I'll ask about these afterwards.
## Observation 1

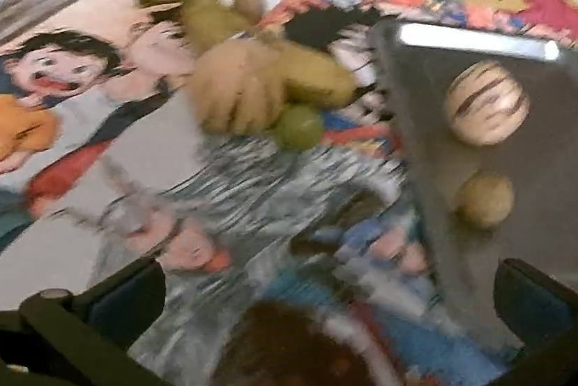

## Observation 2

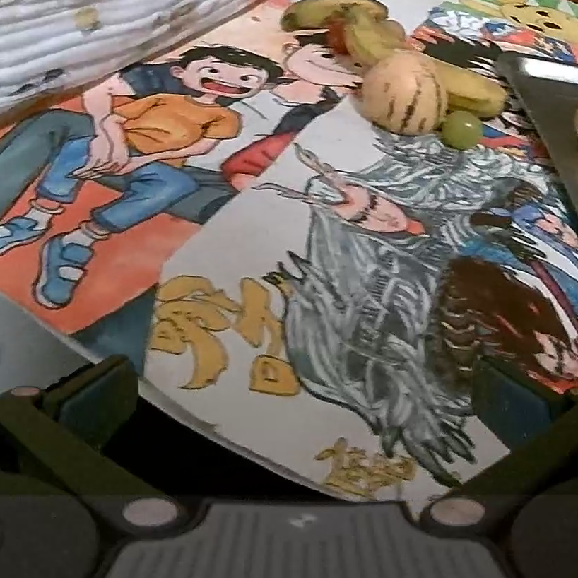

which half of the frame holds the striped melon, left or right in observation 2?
right

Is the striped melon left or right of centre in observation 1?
right

